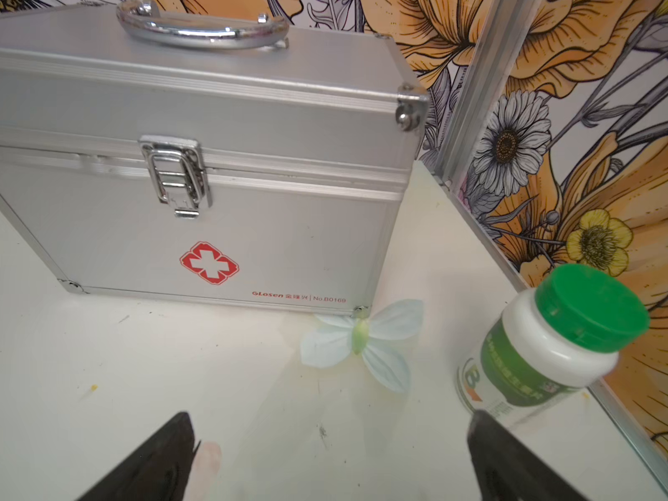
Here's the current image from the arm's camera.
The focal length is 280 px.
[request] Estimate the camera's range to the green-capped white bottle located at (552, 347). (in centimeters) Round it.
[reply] About 14 cm.
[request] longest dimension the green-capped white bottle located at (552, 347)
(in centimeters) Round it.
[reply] About 11 cm.
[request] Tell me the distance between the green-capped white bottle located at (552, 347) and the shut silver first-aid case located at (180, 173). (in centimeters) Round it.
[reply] About 21 cm.
